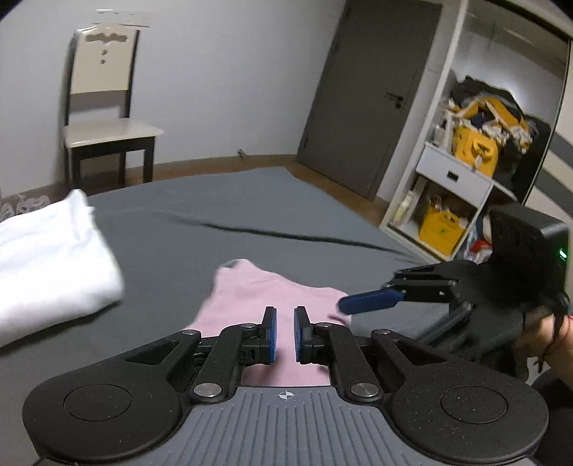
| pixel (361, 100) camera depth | 189 centimeters |
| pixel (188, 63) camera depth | 120 centimeters |
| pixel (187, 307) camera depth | 23 centimeters |
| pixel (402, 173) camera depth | 191 centimeters |
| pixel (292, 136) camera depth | 225 centimeters |
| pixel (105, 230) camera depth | 27 centimeters |
